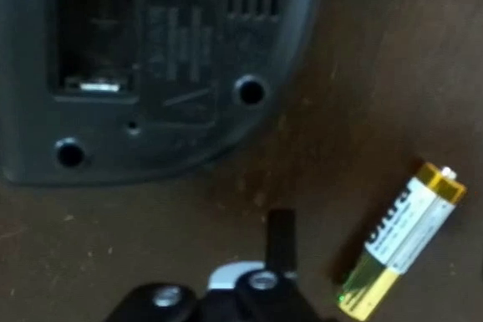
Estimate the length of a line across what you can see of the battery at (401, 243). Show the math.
Real size ≈ 1.4 cm
Endpoints: (378, 226), (417, 255)
Apparent size = √((417 - 378)² + (255 - 226)²) = 49 px
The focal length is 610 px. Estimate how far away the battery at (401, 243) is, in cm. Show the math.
Distance = focal length × real size / apparent size = 610 × 1.4 / 49 = 17.4 cm
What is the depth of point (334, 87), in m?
0.170
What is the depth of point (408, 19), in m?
0.166
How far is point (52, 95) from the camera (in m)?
0.124
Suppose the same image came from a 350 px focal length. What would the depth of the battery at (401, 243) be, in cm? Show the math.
Distance = focal length × real size / apparent size = 350 × 1.4 / 49 = 10.0 cm
